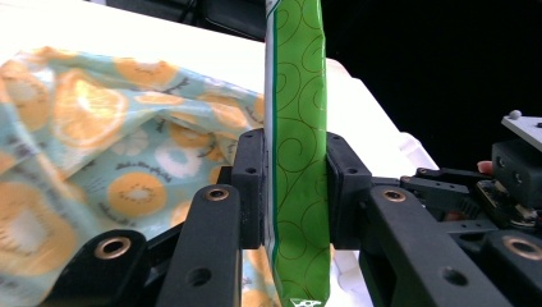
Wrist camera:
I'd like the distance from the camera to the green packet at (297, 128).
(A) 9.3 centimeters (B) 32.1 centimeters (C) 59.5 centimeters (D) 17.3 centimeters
(A)
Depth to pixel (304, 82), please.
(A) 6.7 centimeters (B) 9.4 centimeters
(B)
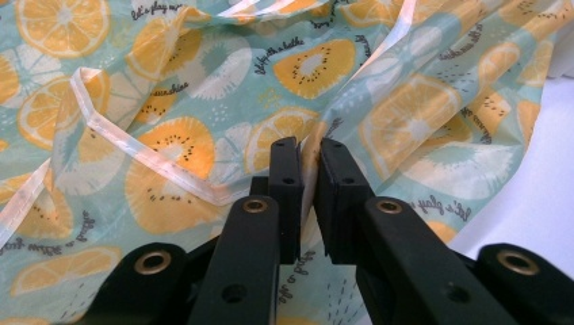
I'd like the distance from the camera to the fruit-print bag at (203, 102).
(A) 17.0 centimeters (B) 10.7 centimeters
(A)
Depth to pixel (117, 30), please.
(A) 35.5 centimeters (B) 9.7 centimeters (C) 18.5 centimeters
(C)
